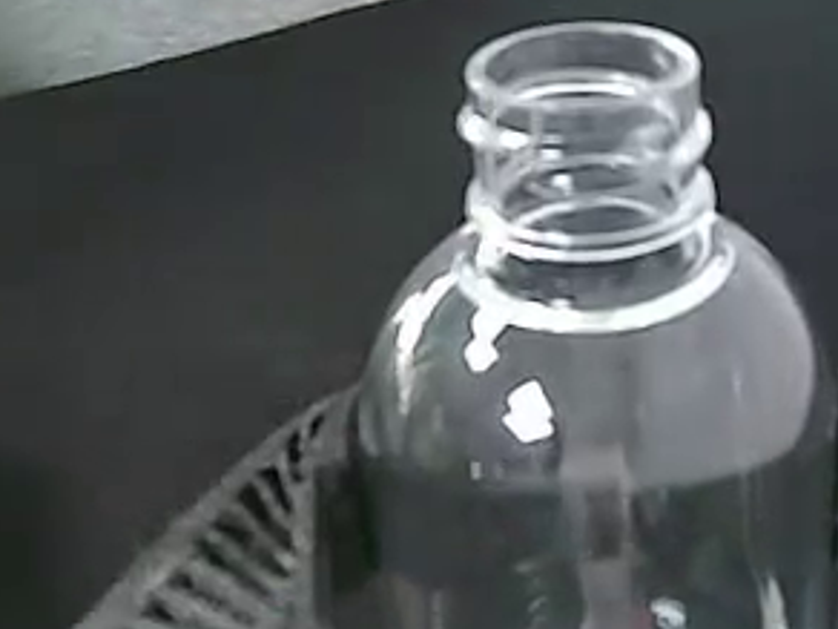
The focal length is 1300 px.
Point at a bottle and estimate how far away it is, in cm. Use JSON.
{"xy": [598, 423], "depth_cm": 10.7}
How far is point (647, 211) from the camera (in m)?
0.11
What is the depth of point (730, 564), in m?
0.11
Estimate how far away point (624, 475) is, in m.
0.11
